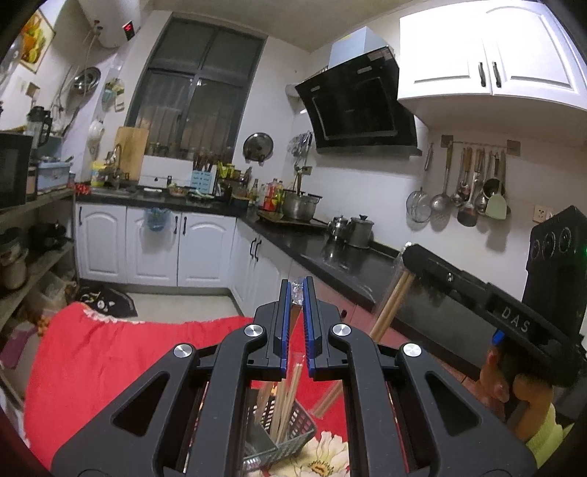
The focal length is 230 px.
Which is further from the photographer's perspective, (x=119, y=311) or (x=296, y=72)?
(x=296, y=72)

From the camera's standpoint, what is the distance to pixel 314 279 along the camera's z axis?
2.664 feet

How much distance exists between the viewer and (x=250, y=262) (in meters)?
1.366

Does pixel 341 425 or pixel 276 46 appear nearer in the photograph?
pixel 341 425

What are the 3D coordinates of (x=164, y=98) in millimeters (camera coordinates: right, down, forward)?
(-1264, -1328, 1667)

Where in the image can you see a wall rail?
(480, 145)

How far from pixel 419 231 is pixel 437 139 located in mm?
493

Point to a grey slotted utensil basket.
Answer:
(290, 437)

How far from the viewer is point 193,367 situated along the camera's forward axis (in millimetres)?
60

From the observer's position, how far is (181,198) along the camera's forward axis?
5.298 ft

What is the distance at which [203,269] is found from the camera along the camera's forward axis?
5.321ft

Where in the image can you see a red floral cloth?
(110, 360)

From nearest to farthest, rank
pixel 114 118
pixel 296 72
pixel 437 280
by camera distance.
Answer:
pixel 437 280, pixel 114 118, pixel 296 72

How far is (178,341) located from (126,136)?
6.245ft

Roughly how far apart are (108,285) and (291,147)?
2.054 metres

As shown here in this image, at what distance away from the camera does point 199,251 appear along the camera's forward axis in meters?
1.562

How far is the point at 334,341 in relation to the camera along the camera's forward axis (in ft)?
0.235

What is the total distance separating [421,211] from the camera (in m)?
0.985

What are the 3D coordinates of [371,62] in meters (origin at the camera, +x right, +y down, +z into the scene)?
(0.395, -0.856, 0.843)

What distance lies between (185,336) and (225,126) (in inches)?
81.07
